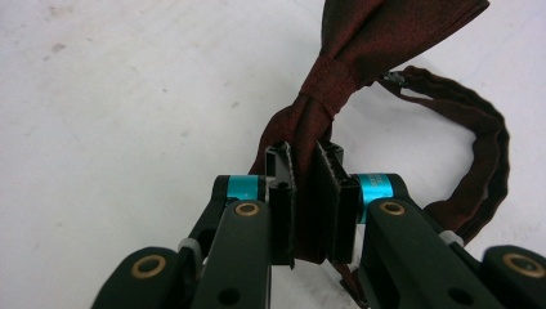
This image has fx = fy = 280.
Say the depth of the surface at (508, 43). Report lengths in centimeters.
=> It's roughly 16.2 cm from the lens.
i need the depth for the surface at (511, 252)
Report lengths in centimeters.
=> Maybe 5.5 cm.
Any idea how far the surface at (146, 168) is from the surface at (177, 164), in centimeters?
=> About 1.7 cm apart.
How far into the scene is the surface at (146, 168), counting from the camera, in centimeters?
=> Depth: 15.3 cm.
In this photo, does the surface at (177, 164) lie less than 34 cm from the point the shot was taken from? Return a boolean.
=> True
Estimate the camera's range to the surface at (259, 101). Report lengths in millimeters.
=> Somewhere near 161 mm.
